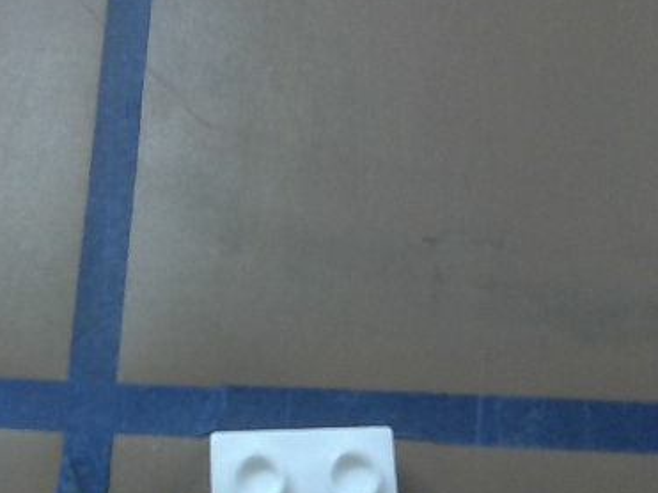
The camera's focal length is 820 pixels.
Can you estimate how far point (586, 391) is from point (38, 234)?
a. 4.6 in b. 3.0 in
Answer: a
what depth is point (298, 201) at
a. 10.8 in b. 6.9 in
Answer: b
Say the depth of point (288, 465).
a. 3.2 in b. 5.5 in c. 9.6 in
Answer: b
For this image, determine the depth of point (38, 234).
a. 14.5 in b. 6.7 in
Answer: b
